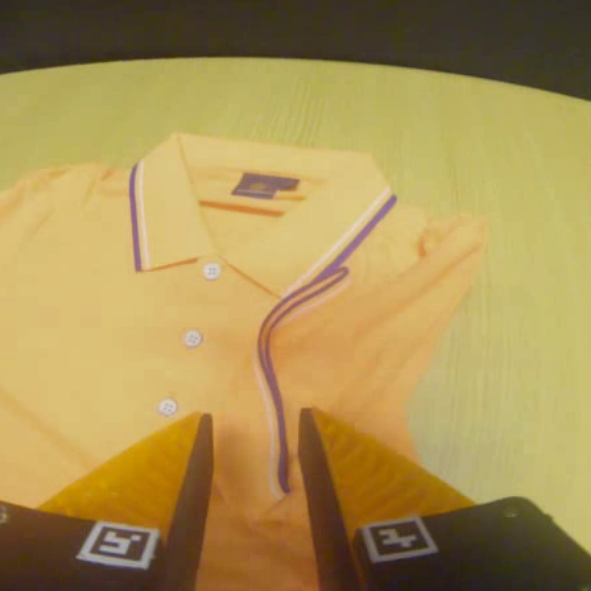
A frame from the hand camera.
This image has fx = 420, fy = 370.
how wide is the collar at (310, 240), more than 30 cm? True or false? False.
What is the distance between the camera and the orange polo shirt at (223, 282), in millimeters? Approx. 237 mm.
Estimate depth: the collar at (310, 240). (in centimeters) Approx. 25.2 cm.
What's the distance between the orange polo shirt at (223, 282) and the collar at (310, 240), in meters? Approx. 0.060 m.
